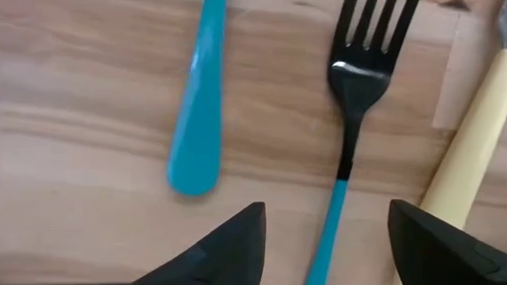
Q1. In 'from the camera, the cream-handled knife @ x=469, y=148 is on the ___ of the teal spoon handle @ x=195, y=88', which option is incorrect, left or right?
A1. Left.

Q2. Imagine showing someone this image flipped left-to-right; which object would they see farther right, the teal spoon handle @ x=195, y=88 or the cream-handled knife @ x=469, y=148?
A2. The teal spoon handle.

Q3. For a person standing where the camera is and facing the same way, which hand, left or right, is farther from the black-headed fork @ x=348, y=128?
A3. Left.

